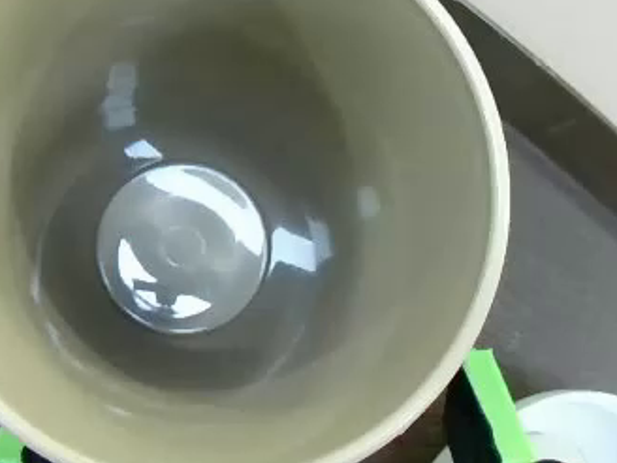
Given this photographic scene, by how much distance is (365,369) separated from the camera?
0.372 feet

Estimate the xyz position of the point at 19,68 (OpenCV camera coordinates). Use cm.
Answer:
(-5.0, -2.8, 10.8)

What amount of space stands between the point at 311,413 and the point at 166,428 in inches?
0.99

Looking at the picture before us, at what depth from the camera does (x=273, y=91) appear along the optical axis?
0.493ft

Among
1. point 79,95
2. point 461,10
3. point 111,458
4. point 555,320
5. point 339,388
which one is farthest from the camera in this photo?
point 555,320

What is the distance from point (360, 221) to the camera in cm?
14.7

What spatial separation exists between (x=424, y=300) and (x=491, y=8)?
216 millimetres

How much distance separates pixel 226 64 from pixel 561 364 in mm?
203

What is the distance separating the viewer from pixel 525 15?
0.289 meters

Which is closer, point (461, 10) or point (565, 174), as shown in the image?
point (461, 10)

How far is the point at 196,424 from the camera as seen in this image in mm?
118

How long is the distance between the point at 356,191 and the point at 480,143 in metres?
0.050

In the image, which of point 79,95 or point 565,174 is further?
point 565,174

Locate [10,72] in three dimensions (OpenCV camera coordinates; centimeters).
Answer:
(-5.0, -2.6, 10.5)

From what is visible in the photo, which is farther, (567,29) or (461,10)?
(567,29)

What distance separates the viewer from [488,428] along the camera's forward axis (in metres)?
0.112

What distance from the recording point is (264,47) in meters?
0.134

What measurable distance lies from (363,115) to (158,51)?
0.046 metres

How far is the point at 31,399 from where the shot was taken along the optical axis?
0.091 meters

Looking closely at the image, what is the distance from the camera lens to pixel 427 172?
0.116 metres

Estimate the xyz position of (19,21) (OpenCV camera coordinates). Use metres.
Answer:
(-0.045, -0.033, 0.098)

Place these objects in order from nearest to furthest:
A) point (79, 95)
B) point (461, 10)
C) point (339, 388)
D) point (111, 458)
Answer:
1. point (111, 458)
2. point (339, 388)
3. point (79, 95)
4. point (461, 10)

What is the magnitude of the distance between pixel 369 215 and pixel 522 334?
0.157m
